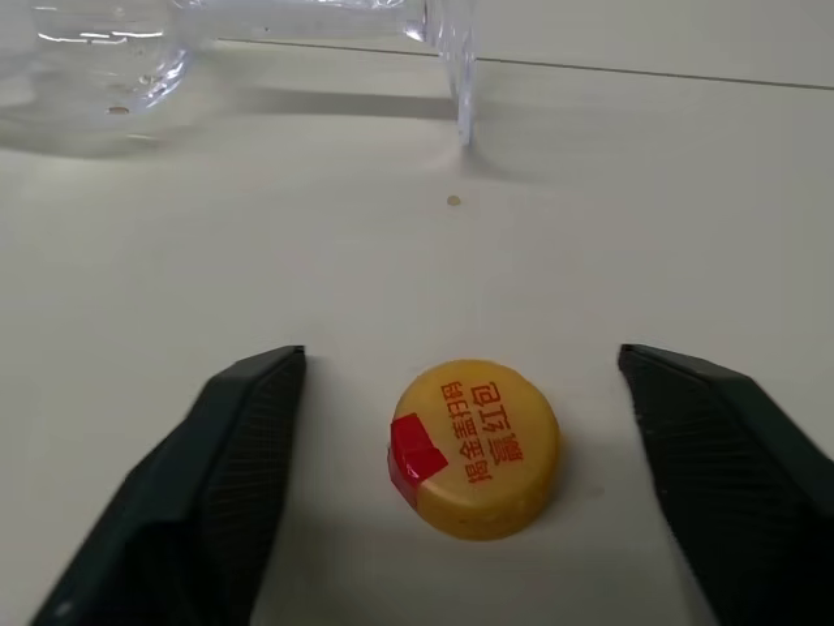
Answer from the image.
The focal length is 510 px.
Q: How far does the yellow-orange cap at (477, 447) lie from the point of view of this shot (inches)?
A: Maybe 3.4 inches.
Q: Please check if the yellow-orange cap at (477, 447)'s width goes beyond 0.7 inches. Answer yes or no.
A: yes
